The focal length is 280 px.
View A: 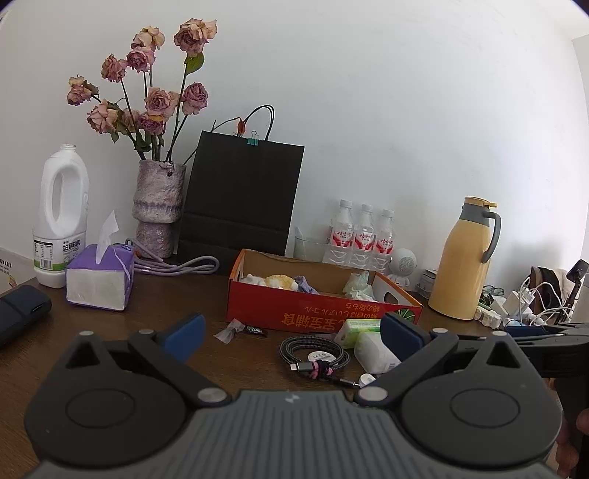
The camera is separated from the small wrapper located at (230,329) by 14.7 inches.
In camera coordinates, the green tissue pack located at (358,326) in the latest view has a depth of 14.8 inches.
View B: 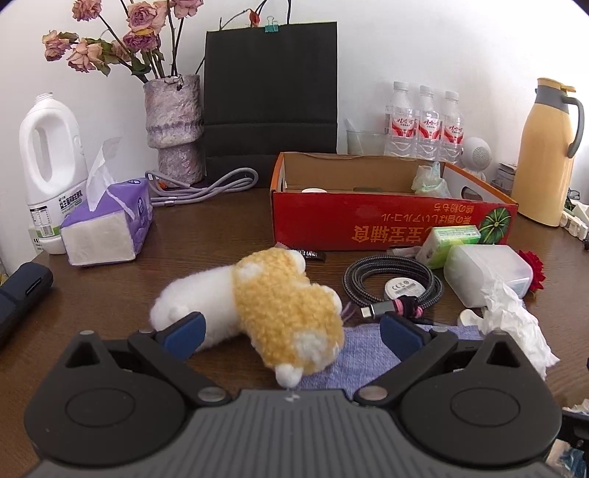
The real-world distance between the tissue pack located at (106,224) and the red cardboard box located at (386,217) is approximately 12.4 inches.
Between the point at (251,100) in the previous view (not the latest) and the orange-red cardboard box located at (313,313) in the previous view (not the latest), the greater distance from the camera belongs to the point at (251,100) in the previous view (not the latest).
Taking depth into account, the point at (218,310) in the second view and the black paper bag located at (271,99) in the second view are 16.5 inches apart.
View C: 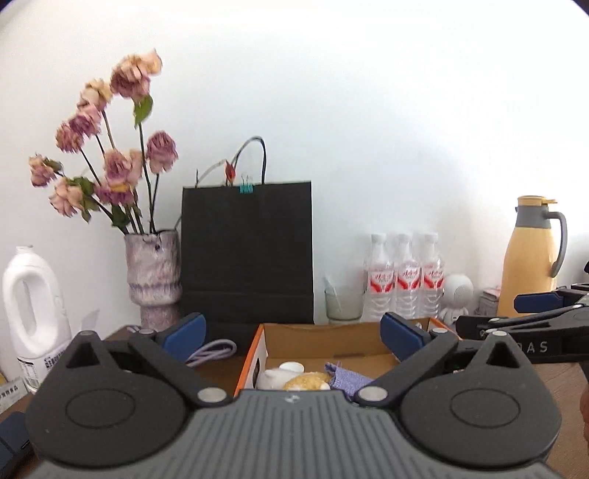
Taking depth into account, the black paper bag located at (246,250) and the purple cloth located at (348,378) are 11.1 inches apart.
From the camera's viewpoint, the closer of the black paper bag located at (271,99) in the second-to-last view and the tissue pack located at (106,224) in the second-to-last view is the tissue pack.
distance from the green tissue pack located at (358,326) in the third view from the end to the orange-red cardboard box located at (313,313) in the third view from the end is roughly 3.0 inches
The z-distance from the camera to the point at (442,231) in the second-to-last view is 9.7 inches.
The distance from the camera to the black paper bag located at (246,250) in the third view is 19.5 inches.
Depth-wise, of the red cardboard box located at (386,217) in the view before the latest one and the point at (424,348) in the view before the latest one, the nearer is the point at (424,348) in the view before the latest one.
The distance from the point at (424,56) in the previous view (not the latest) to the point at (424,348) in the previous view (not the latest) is 25.5 inches.
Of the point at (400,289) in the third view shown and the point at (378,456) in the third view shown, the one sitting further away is the point at (400,289) in the third view shown.
